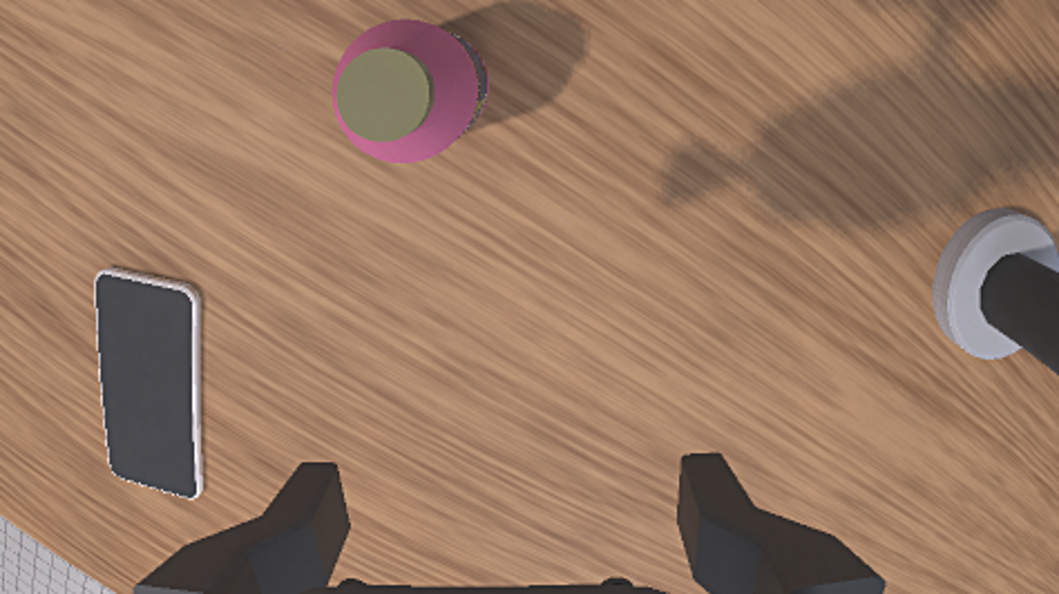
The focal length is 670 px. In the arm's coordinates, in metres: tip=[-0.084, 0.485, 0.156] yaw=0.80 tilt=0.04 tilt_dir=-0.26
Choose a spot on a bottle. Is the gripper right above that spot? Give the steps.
Bottle: pixel (405, 90)
Spot straight below the gripper: (521, 239)
Offset right in the image ≈ -0.032 m
Offset up in the image ≈ 0.079 m
Image right, in the arm's axes = (cos(yaw), sin(yaw)) = (cos(0.80), sin(0.80)) = (0.697, 0.717)
Image up, in the arm's axes = (-sin(yaw), cos(yaw)) = (-0.717, 0.697)
Move = offset right × image right + offset up × image up = -0.032 × (0.697, 0.717) + 0.079 × (-0.717, 0.697) = (-0.079, 0.032) m
Target = tip + move = (-0.084, 0.485) + (-0.079, 0.032) = (-0.163, 0.517) m
Length of the move = √((-0.079)² + 0.032²) = 0.085 m
Lined up (within 0.02 m)? 0.085 ≥ 0.02, so no
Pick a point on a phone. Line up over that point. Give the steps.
Phone: pixel (150, 380)
Spot straight below the gripper: (521, 239)
Offset right in the image ≈ -0.222 m
Offset up in the image ≈ -0.068 m
Image right, in the arm's axes = (cos(yaw), sin(yaw)) = (cos(0.80), sin(0.80)) = (0.697, 0.717)
Image up, in the arm's axes = (-sin(yaw), cos(yaw)) = (-0.717, 0.697)
Move = offset right × image right + offset up × image up = -0.222 × (0.697, 0.717) + (-0.068) × (-0.717, 0.697) = (-0.106, -0.207) m
Target = tip + move = (-0.084, 0.485) + (-0.106, -0.207) = (-0.190, 0.278) m
Length of the move = √((-0.106)² + (-0.207)²) = 0.233 m
Lined up already (within 0.02 m)? 0.233 ≥ 0.02, so no
